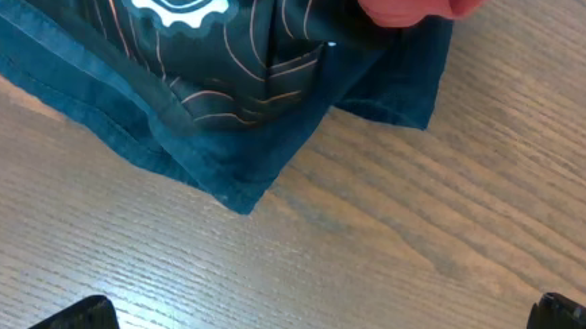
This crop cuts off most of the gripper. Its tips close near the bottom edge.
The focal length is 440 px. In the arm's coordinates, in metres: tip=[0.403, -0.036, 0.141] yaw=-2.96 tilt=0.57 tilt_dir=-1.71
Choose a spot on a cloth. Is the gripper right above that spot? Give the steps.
Cloth: pixel (378, 81)
Spot straight below the gripper: (270, 245)
Gap right in the picture ≈ 0.053 m
Gap up in the picture ≈ 0.087 m
Picture right, in the arm's axes = (cos(yaw), sin(yaw)) = (cos(-2.96), sin(-2.96)) = (-0.984, -0.181)
Picture up, in the arm's axes = (-sin(yaw), cos(yaw)) = (0.181, -0.984)
Move = gap right * picture right + gap up * picture up = 0.053 * (-0.984, -0.181) + 0.087 * (0.181, -0.984) = (-0.036, -0.095) m
Goal = tip + move = (0.403, -0.036) + (-0.036, -0.095) = (0.367, -0.131) m
Length of the move = sqrt((-0.036)^2 + (-0.095)^2) = 0.102 m
Lined up (within 0.02 m)? 0.102 >= 0.02, so no
